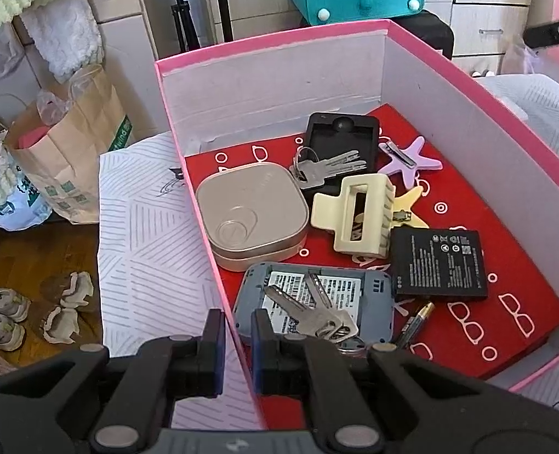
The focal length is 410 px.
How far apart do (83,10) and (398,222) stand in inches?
38.43

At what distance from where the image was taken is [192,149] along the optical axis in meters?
0.345

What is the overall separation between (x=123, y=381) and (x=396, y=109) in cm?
34.7

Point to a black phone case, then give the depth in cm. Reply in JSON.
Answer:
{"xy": [342, 140], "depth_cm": 33.2}

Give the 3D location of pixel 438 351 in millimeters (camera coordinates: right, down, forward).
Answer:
(95, 73, 223)

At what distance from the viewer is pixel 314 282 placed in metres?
0.261

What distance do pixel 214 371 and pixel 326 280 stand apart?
17.1 centimetres

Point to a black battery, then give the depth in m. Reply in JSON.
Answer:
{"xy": [441, 263], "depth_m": 0.247}

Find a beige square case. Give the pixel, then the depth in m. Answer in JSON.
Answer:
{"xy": [253, 222], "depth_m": 0.275}

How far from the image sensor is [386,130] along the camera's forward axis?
1.141 feet

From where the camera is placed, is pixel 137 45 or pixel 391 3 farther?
pixel 137 45

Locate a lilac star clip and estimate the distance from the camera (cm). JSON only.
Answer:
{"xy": [411, 162], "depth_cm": 30.3}

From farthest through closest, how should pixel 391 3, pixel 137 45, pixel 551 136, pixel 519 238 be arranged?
pixel 137 45 > pixel 391 3 > pixel 551 136 > pixel 519 238

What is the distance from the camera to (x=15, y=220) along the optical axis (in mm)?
942

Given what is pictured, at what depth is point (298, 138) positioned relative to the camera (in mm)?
357

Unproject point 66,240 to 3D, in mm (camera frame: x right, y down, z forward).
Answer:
(-644, 43, 1129)

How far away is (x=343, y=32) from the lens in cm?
31.8

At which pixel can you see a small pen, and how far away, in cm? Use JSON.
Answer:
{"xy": [414, 326], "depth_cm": 22.6}

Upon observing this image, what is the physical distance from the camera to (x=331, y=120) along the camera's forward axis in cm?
33.9

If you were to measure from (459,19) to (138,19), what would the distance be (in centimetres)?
94.7

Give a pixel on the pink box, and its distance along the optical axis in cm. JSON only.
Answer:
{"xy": [485, 103], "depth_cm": 24.5}

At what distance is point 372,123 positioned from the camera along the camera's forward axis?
0.332 metres

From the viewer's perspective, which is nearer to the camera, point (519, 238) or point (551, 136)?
point (519, 238)
